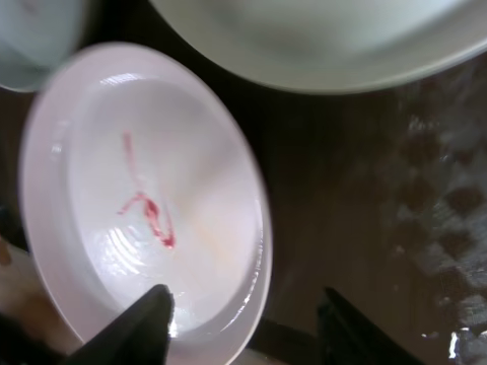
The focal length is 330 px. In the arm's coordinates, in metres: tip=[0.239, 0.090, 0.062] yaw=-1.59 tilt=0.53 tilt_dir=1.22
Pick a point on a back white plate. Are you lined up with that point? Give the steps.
Back white plate: pixel (346, 41)
Spot straight below the gripper: (316, 220)
Offset right in the image ≈ 0.008 m
Offset up in the image ≈ 0.078 m
Image right, in the arm's axes = (cos(yaw), sin(yaw)) = (cos(-1.59), sin(-1.59)) = (-0.019, -1.000)
Image up, in the arm's axes = (-sin(yaw), cos(yaw)) = (1.000, -0.019)
Move = offset right × image right + offset up × image up = 0.008 × (-0.019, -1.000) + 0.078 × (1.000, -0.019) = (0.078, -0.009) m
New position = tip + move = (0.239, 0.090) + (0.078, -0.009) = (0.317, 0.081) m
Distance to move = √(0.078² + (-0.009)²) = 0.079 m
Lined up (within 0.02 m)? 0.079 ≥ 0.02, so no
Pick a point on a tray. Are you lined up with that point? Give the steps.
Tray: pixel (447, 203)
Spot straight below the gripper: (316, 220)
Offset right in the image ≈ 0.051 m
Offset up in the image ≈ 0.017 m
Image right, in the arm's axes = (cos(yaw), sin(yaw)) = (cos(-1.59), sin(-1.59)) = (-0.019, -1.000)
Image up, in the arm's axes = (-sin(yaw), cos(yaw)) = (1.000, -0.019)
Move = offset right × image right + offset up × image up = 0.051 × (-0.019, -1.000) + 0.017 × (1.000, -0.019) = (0.016, -0.051) m
New position = tip + move = (0.239, 0.090) + (0.016, -0.051) = (0.255, 0.039) m
Distance to move = √(0.016² + (-0.051)²) = 0.053 m
Lined up (within 0.02 m)? 0.053 ≥ 0.02, so no
